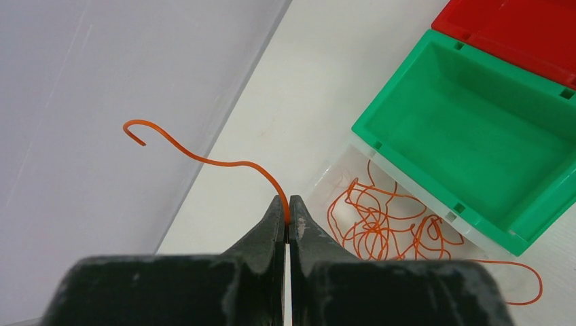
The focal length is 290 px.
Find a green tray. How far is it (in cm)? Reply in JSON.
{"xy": [466, 120], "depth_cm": 31.3}
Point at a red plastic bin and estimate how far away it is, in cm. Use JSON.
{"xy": [521, 30], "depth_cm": 29.8}
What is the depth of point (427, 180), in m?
0.255
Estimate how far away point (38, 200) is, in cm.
39.3
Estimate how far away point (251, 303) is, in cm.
4.3
